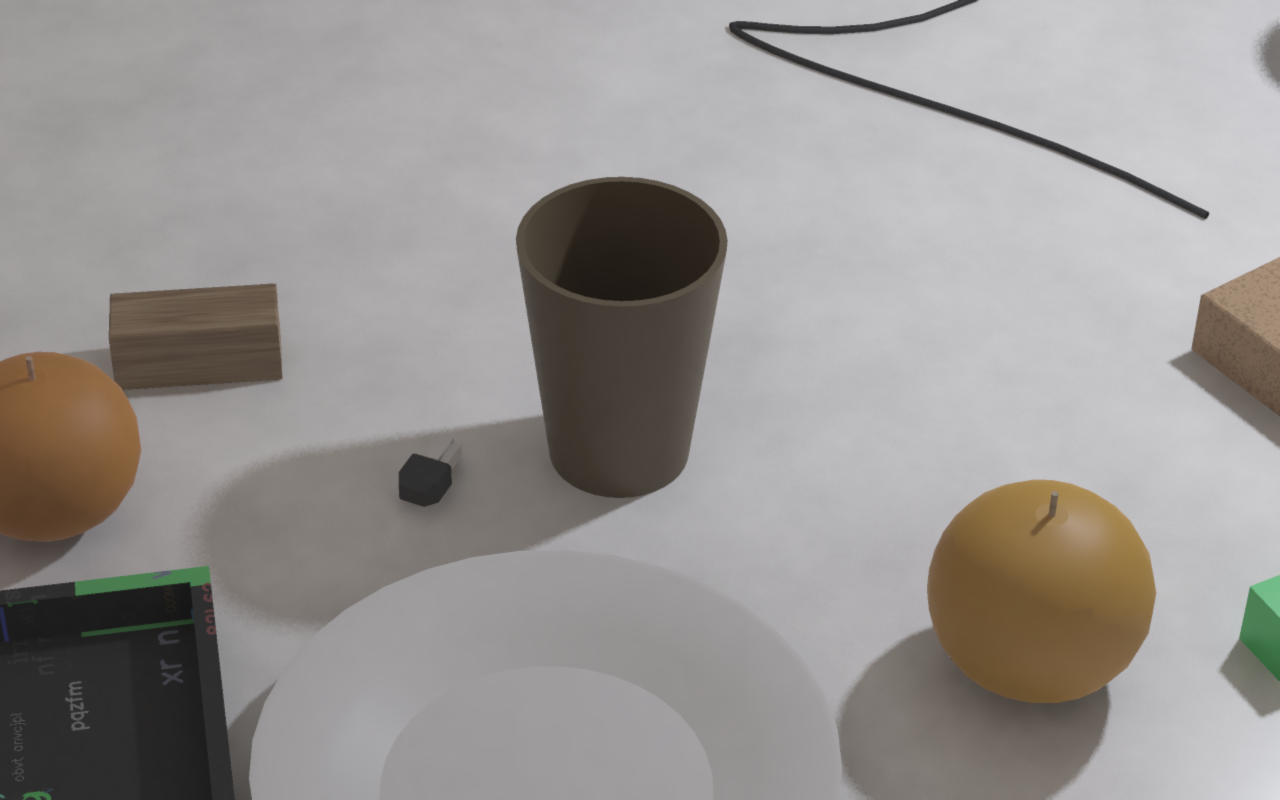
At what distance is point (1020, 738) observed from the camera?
1059mm

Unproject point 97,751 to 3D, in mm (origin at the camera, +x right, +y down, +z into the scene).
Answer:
(-194, 126, 1044)

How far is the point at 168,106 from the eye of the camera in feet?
4.436

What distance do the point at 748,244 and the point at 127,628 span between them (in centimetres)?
34.1

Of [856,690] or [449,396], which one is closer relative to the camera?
[856,690]

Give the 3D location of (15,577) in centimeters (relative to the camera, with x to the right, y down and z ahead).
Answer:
(-23.9, 6.8, 111.5)

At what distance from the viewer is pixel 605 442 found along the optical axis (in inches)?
44.50

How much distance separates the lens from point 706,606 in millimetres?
1082

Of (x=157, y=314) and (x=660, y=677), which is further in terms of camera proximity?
(x=157, y=314)

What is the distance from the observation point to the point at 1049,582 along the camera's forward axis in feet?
3.356

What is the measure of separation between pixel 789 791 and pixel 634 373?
0.177 m

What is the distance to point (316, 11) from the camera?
1.414 metres

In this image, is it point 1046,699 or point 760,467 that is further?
point 760,467

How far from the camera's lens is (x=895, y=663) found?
108.7cm

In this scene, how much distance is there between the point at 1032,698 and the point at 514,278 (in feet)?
1.080

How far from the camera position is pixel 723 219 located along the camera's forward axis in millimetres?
1293

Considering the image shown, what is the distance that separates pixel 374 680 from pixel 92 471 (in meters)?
0.136

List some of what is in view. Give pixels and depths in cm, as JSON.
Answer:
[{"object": "plug", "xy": [429, 472], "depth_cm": 114.6}, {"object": "cup", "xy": [620, 350], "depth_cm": 109.2}]
